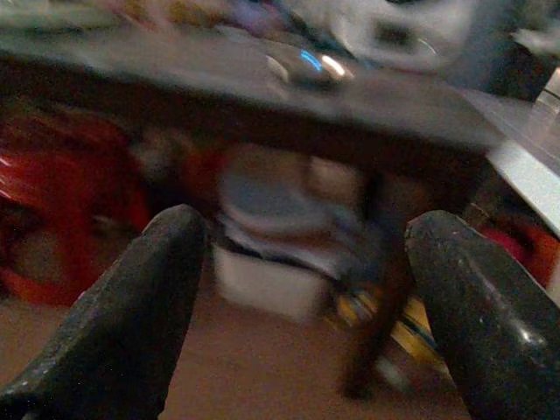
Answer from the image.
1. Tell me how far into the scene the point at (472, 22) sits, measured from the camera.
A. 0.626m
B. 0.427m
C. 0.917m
C
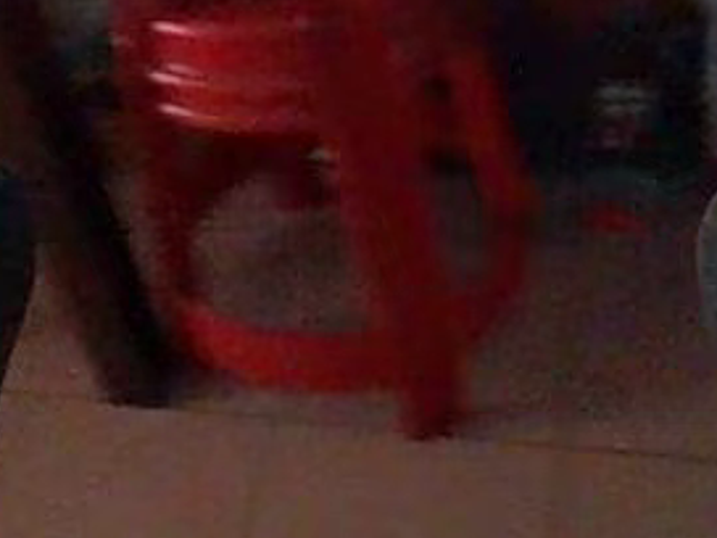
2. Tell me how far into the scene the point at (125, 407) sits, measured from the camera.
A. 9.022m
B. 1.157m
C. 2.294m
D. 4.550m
B
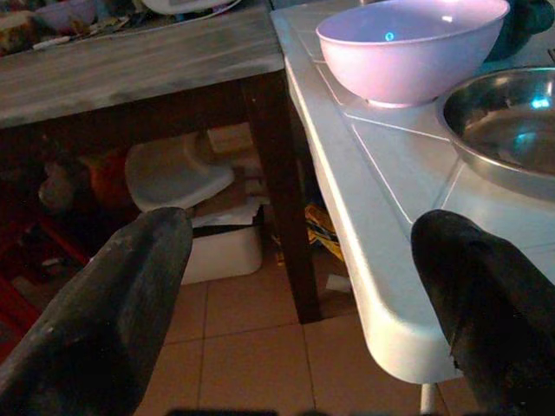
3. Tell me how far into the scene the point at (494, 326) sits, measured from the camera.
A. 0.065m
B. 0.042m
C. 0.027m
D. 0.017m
A
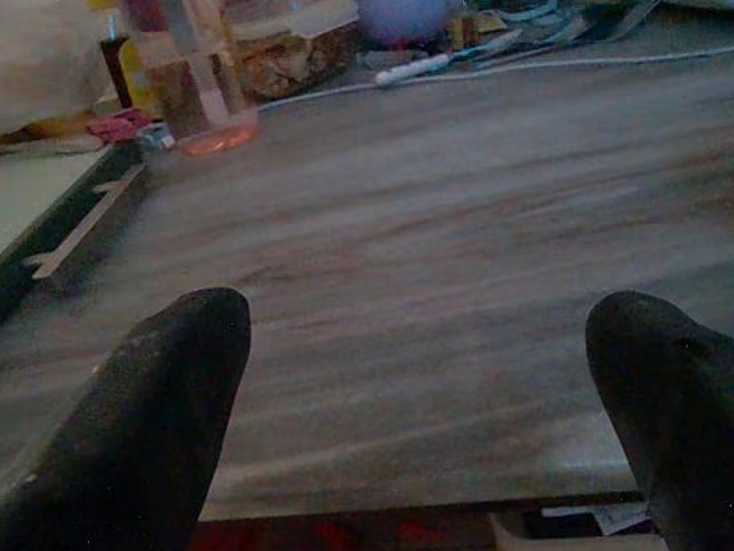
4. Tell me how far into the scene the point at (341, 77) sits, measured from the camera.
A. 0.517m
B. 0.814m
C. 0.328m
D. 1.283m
A
